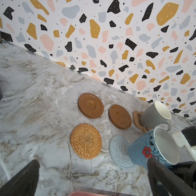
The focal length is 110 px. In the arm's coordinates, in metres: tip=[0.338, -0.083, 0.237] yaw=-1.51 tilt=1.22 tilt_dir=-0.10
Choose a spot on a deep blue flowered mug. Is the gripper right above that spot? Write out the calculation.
Deep blue flowered mug: at (153, 149)
Where the gripper would land: (51, 192)
Offset right in the picture ≈ 0.185 m
Offset up in the picture ≈ 0.067 m
Picture right, in the arm's axes = (cos(yaw), sin(yaw)) = (cos(-1.51), sin(-1.51)) = (0.061, -0.998)
Picture up, in the arm's axes = (-sin(yaw), cos(yaw)) = (0.998, 0.061)
Move = offset right · picture right + offset up · picture up = 0.185 · (0.061, -0.998) + 0.067 · (0.998, 0.061) = (0.078, -0.181) m
Goal = tip + move = (0.338, -0.083) + (0.078, -0.181) = (0.416, -0.264) m
Distance to move = √(0.078² + (-0.181)²) = 0.197 m
Lined up (within 0.02 m)? 0.197 ≥ 0.02, so no
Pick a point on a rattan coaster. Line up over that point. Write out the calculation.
Rattan coaster: at (86, 141)
Where the gripper would land: (51, 192)
Offset right in the picture ≈ 0.076 m
Offset up in the picture ≈ 0.122 m
Picture right, in the arm's axes = (cos(yaw), sin(yaw)) = (cos(-1.51), sin(-1.51)) = (0.061, -0.998)
Picture up, in the arm's axes = (-sin(yaw), cos(yaw)) = (0.998, 0.061)
Move = offset right · picture right + offset up · picture up = 0.076 · (0.061, -0.998) + 0.122 · (0.998, 0.061) = (0.126, -0.068) m
Goal = tip + move = (0.338, -0.083) + (0.126, -0.068) = (0.464, -0.151) m
Distance to move = √(0.126² + (-0.068)²) = 0.143 m
Lined up before the move (within 0.02 m)? 0.143 ≥ 0.02, so no
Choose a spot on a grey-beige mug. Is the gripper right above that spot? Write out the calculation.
Grey-beige mug: at (155, 115)
Where the gripper would land: (51, 192)
Offset right in the picture ≈ 0.326 m
Offset up in the picture ≈ 0.226 m
Picture right, in the arm's axes = (cos(yaw), sin(yaw)) = (cos(-1.51), sin(-1.51)) = (0.061, -0.998)
Picture up, in the arm's axes = (-sin(yaw), cos(yaw)) = (0.998, 0.061)
Move = offset right · picture right + offset up · picture up = 0.326 · (0.061, -0.998) + 0.226 · (0.998, 0.061) = (0.245, -0.312) m
Goal = tip + move = (0.338, -0.083) + (0.245, -0.312) = (0.583, -0.395) m
Distance to move = √(0.245² + (-0.312)²) = 0.397 m
Lined up (within 0.02 m)? 0.397 ≥ 0.02, so no
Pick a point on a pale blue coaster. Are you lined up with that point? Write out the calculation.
Pale blue coaster: at (119, 150)
Where the gripper would land: (51, 192)
Offset right in the picture ≈ 0.197 m
Offset up in the picture ≈ 0.110 m
Picture right, in the arm's axes = (cos(yaw), sin(yaw)) = (cos(-1.51), sin(-1.51)) = (0.061, -0.998)
Picture up, in the arm's axes = (-sin(yaw), cos(yaw)) = (0.998, 0.061)
Move = offset right · picture right + offset up · picture up = 0.197 · (0.061, -0.998) + 0.110 · (0.998, 0.061) = (0.122, -0.190) m
Goal = tip + move = (0.338, -0.083) + (0.122, -0.190) = (0.460, -0.273) m
Distance to move = √(0.122² + (-0.190)²) = 0.226 m
Lined up (within 0.02 m)? 0.226 ≥ 0.02, so no
